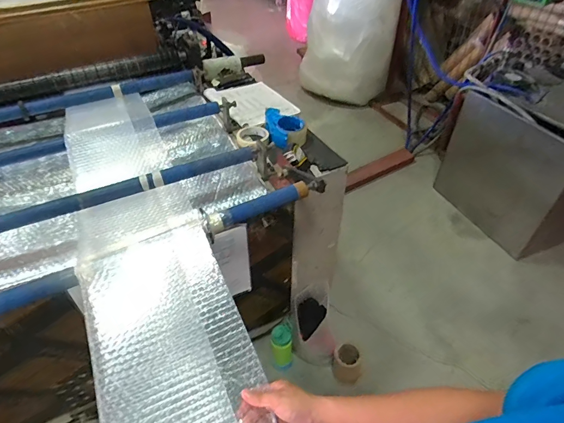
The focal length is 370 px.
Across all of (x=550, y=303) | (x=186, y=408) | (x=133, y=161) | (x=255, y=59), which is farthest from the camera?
(x=550, y=303)

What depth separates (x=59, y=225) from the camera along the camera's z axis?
851 mm

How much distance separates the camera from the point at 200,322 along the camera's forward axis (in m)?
0.586

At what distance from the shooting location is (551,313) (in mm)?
1810

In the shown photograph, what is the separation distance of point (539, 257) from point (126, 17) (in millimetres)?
2029

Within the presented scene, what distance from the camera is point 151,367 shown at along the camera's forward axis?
1.766 feet

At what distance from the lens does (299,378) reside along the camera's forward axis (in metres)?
1.339

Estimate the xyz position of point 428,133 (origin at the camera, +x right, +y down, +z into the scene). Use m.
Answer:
(0.924, -0.492, 2.370)

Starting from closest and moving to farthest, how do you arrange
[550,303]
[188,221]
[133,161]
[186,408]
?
[186,408] → [188,221] → [133,161] → [550,303]

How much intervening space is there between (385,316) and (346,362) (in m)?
0.394

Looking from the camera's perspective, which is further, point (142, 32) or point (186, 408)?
point (142, 32)

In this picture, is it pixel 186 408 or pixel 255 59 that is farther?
pixel 255 59

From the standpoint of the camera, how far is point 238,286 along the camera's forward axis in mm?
1076

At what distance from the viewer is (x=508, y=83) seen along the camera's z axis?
1690mm

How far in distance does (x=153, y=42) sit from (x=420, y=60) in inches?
73.98

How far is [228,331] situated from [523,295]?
5.852 feet

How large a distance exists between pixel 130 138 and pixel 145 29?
1.968 feet

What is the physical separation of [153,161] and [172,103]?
47.5 cm

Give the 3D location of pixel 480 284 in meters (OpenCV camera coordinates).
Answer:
(0.977, 0.362, 1.862)

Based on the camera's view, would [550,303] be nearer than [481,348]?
No

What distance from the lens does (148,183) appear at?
82.3cm

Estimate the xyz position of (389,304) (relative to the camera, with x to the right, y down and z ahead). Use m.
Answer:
(0.469, 0.406, 1.627)

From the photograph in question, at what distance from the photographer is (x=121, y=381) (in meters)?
0.519
